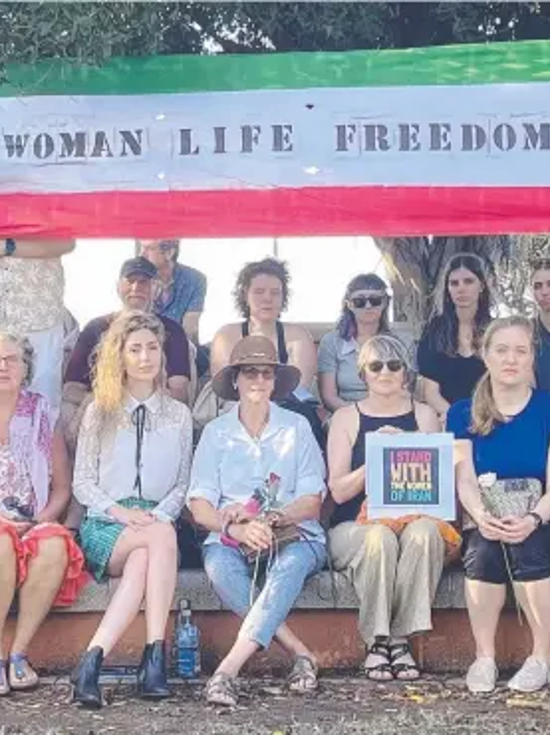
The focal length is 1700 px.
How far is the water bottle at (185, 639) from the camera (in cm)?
685.9
